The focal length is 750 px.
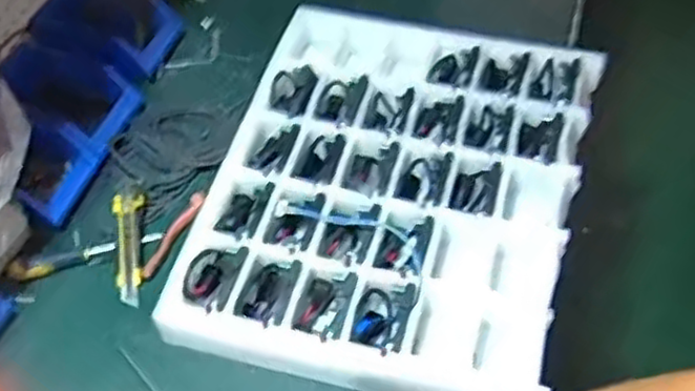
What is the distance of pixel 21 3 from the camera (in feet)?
3.510

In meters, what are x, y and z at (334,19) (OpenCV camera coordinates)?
(-0.019, -0.258, 1.111)

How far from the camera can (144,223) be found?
38.50 inches

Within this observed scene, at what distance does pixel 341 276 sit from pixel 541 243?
9.24 inches

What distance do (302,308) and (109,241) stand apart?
277 millimetres

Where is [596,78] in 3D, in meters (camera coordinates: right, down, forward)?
(0.347, -0.162, 1.053)

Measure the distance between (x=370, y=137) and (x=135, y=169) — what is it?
313mm

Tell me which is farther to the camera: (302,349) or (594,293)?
(594,293)

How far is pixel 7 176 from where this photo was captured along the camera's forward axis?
0.800 metres

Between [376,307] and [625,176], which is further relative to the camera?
[625,176]

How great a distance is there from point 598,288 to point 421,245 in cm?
121.7

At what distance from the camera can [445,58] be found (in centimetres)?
107.4

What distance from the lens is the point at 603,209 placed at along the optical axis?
1848 millimetres

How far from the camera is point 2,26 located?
1.047 metres

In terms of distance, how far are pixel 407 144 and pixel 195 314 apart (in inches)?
13.55

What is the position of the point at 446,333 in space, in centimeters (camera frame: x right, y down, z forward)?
(10.9, 15.2, 82.4)

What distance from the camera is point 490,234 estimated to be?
2.935 ft

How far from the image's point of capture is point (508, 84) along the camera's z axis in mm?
1032

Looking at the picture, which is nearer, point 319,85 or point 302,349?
point 302,349

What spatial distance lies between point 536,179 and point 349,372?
34.7 centimetres

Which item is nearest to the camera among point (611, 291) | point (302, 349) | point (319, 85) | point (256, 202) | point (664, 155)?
point (302, 349)

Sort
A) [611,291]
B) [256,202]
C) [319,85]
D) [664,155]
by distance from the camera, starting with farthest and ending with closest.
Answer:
[611,291] → [664,155] → [319,85] → [256,202]

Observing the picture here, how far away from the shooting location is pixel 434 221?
0.887m
